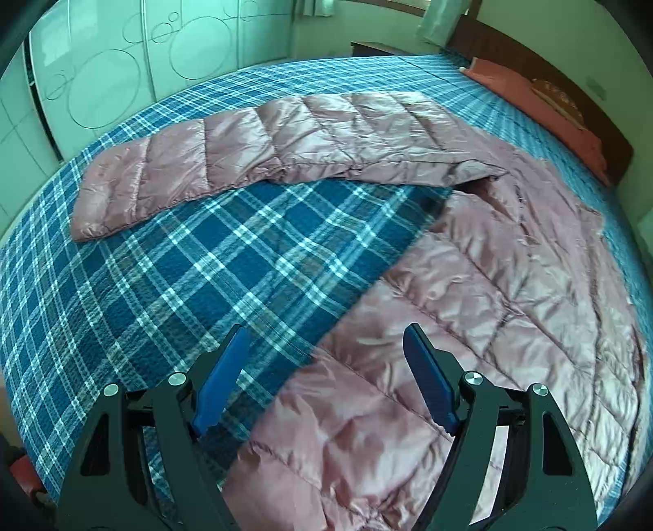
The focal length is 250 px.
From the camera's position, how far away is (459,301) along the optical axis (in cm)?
15.7

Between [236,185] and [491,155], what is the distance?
29.7 cm

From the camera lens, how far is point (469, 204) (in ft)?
0.63

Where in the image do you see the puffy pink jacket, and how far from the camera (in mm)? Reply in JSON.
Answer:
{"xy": [469, 286], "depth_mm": 163}

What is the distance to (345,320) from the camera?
0.15 metres

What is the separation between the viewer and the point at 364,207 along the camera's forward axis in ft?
0.68

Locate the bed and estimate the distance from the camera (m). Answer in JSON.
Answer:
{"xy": [204, 266], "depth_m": 0.162}

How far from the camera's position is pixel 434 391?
0.251 feet

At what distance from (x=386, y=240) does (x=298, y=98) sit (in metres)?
0.22

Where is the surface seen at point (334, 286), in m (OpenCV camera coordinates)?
(0.005, 0.013, 0.169)

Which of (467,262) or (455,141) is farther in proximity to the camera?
(455,141)

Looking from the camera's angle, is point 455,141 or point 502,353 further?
point 455,141

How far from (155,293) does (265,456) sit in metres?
0.13

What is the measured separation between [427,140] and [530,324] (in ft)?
0.71

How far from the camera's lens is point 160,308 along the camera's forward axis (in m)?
0.14

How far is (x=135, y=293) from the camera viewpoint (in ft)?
0.47

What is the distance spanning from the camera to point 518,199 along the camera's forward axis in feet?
0.76

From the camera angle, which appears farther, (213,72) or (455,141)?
(213,72)

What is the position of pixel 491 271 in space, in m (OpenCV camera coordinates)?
(0.131, 0.002, 0.168)
